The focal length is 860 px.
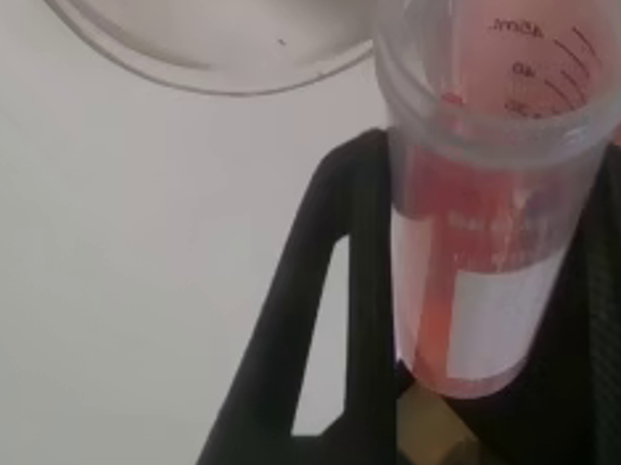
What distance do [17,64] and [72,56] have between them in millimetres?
14

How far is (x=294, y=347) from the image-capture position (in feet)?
0.304

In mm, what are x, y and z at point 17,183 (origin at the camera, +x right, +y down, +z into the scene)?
(-78, -13, 243)

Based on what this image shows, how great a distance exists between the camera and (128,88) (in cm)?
24.2

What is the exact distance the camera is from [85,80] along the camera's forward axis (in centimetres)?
23.4

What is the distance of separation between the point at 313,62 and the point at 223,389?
141 mm

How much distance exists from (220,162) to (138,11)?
60 mm

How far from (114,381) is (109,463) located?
0.142ft

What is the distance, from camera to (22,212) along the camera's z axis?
249 millimetres

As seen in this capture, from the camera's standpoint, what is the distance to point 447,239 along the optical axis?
0.115 m

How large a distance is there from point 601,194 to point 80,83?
0.164m

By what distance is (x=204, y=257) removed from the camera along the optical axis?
29.6 cm

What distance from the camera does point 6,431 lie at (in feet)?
0.973

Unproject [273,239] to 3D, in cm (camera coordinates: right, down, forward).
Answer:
(-1.2, 0.2, 30.9)

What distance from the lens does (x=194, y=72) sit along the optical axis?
250 millimetres

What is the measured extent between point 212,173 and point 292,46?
4.7cm

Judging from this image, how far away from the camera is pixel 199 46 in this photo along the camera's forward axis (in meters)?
0.246

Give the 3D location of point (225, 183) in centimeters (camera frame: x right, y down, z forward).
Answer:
(-2.6, -1.6, 28.1)
